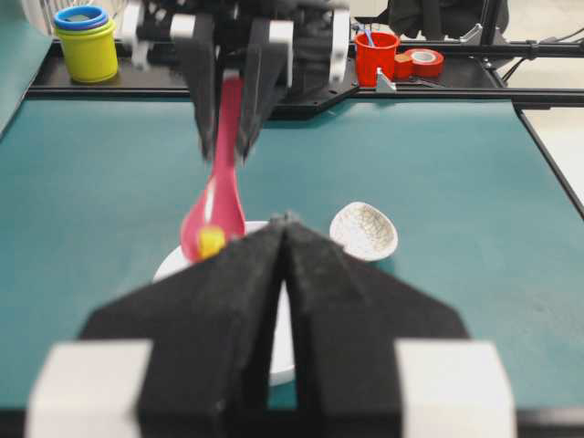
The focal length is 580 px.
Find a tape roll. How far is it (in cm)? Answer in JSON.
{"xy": [420, 62], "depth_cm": 83.4}
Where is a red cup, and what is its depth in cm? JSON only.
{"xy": [376, 54], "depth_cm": 79.1}
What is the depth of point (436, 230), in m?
0.566
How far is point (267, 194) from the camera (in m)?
0.609
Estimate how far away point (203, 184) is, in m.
0.627
